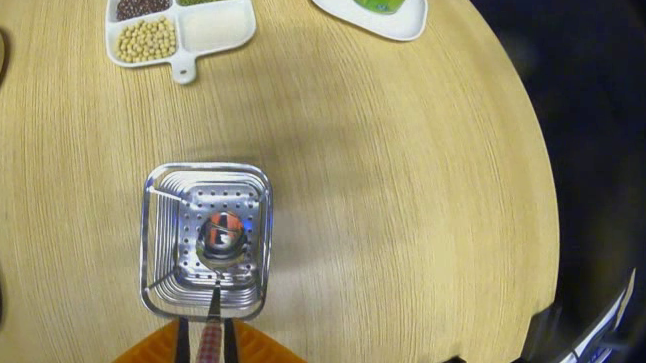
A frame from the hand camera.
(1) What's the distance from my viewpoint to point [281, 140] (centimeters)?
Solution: 29.1 centimeters
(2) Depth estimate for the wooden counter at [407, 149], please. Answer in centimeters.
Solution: 31.7 centimeters
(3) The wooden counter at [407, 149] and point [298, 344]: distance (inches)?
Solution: 9.2 inches
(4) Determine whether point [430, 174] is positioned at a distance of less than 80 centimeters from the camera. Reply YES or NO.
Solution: YES
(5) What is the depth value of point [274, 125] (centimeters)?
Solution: 29.1 centimeters
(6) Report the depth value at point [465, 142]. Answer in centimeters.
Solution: 33.4 centimeters
